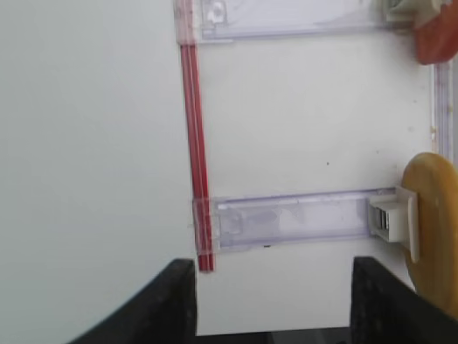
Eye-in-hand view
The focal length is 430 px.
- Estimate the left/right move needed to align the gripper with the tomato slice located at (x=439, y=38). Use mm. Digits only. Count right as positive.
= +94
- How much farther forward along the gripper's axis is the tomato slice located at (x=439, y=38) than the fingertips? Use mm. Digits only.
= 151
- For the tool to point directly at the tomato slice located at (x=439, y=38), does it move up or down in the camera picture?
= up
